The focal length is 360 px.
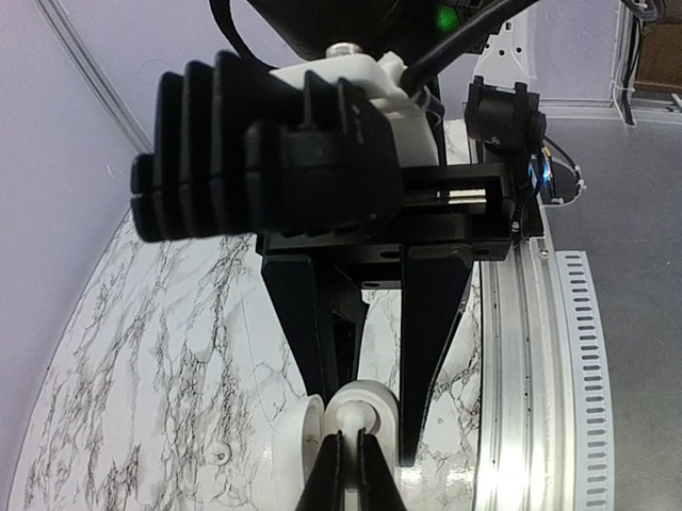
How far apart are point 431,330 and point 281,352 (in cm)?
30.6

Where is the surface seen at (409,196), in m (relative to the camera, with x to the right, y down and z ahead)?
(0.020, -0.021, 0.114)

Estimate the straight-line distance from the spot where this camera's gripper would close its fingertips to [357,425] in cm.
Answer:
0.9

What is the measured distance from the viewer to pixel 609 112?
0.47 meters

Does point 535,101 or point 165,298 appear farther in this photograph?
point 165,298

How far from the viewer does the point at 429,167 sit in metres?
0.11

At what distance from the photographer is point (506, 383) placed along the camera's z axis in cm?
29.9

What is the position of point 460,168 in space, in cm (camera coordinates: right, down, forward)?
(3.6, -3.0, 10.9)

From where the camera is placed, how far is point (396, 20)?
11.7 cm

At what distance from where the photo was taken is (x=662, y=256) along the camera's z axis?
0.31 m

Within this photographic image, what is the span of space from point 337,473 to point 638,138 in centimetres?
62.9

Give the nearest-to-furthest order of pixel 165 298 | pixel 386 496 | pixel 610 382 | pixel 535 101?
1. pixel 386 496
2. pixel 610 382
3. pixel 535 101
4. pixel 165 298

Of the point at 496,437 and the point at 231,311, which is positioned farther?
the point at 231,311

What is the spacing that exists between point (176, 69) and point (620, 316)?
82.4 cm

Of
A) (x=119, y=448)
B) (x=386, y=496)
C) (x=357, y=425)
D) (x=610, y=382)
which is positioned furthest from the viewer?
(x=119, y=448)

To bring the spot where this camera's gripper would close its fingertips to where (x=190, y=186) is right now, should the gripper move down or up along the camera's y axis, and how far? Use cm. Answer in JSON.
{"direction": "up", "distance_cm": 6.3}

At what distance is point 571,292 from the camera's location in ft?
1.08

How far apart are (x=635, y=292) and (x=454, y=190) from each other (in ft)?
1.12

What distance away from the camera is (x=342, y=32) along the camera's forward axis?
11.5 centimetres

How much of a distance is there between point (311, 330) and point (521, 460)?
0.847 feet

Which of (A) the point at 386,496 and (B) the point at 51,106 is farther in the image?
(B) the point at 51,106

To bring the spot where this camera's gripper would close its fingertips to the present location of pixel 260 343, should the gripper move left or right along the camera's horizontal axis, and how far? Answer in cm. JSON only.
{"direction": "left", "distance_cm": 10.1}

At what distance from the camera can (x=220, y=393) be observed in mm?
375

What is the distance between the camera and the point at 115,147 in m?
0.69

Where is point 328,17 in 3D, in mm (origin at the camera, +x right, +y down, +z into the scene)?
(-7, -88, 108)

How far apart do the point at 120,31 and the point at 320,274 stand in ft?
2.49

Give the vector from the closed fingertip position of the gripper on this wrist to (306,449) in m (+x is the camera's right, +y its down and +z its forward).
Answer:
(-0.013, 0.002, 0.003)
